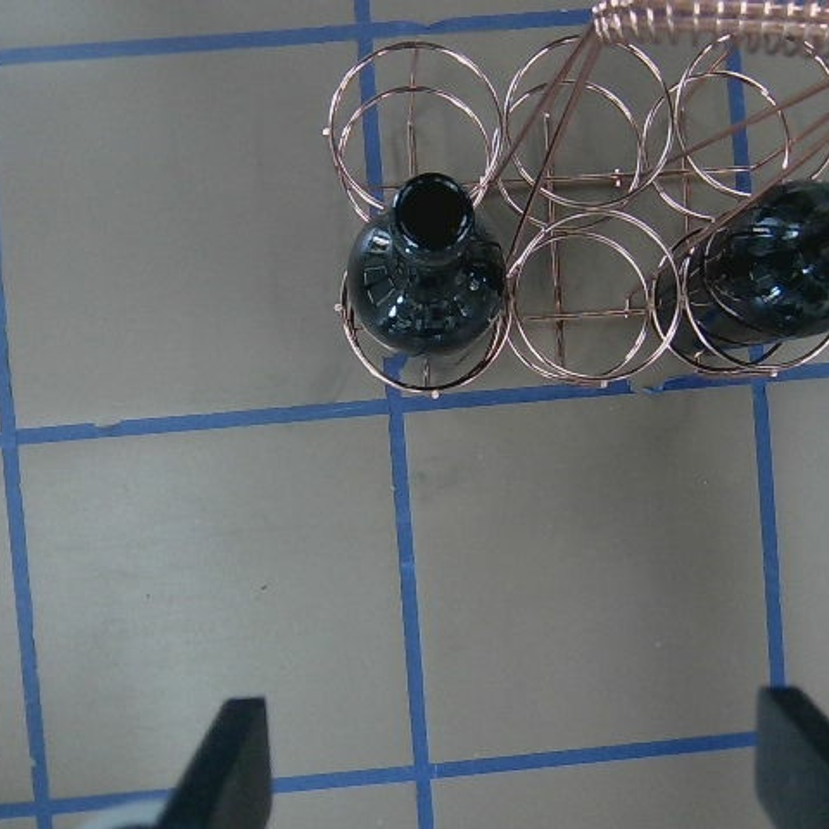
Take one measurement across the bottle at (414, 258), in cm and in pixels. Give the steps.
Actual size: about 6.7 cm
Opposite edges: (373, 219), (486, 328)
Size in the image = sqrt((486 - 373)^2 + (328 - 219)^2) = 157 px
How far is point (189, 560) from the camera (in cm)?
50.9
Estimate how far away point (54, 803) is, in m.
0.509
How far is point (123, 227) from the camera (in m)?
0.503
